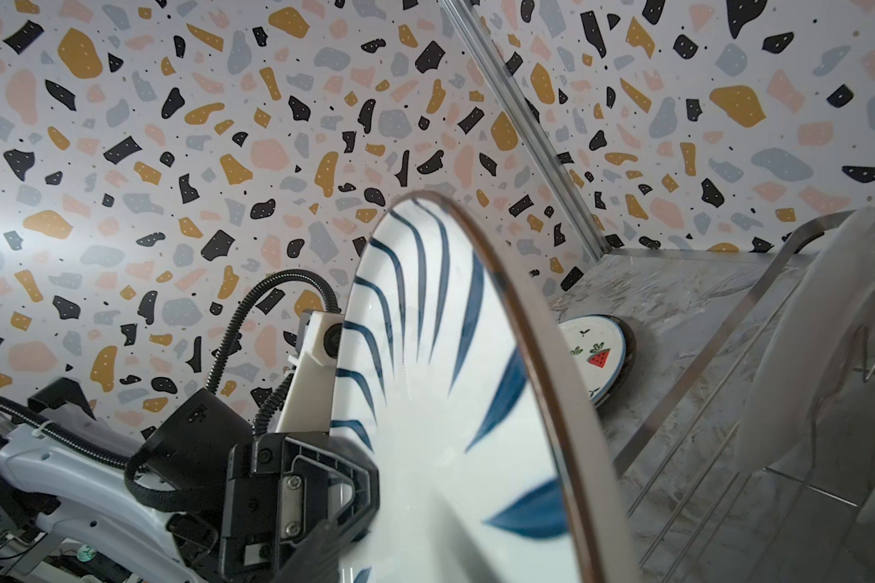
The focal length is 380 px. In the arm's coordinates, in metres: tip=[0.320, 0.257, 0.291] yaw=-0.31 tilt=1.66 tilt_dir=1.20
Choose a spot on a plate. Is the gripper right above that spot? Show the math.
Plate: pixel (834, 302)
Spot straight below the gripper: (457, 552)
Offset right in the image ≈ 0.187 m
Offset up in the image ≈ 0.129 m
Image right, in the arm's axes = (cos(yaw), sin(yaw)) = (cos(-0.31), sin(-0.31)) = (0.952, -0.305)
Image up, in the arm's axes = (-sin(yaw), cos(yaw)) = (0.305, 0.952)
Move = offset right * image right + offset up * image up = 0.187 * (0.952, -0.305) + 0.129 * (0.305, 0.952) = (0.217, 0.066) m
Target = tip + move = (0.320, 0.257) + (0.217, 0.066) = (0.537, 0.323) m
Length of the move = sqrt(0.217^2 + 0.066^2) = 0.227 m
Lined up (within 0.02 m)? 0.227 >= 0.02, so no
